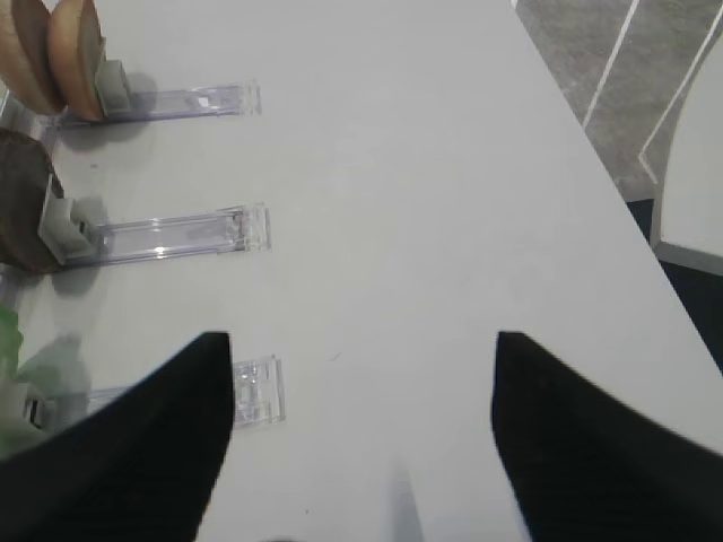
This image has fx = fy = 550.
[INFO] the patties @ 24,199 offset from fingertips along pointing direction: 8.8 in
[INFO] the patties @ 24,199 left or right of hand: left
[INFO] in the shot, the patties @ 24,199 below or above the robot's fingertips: above
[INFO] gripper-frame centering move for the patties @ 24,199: left: 8.1 in; down: 1.0 in
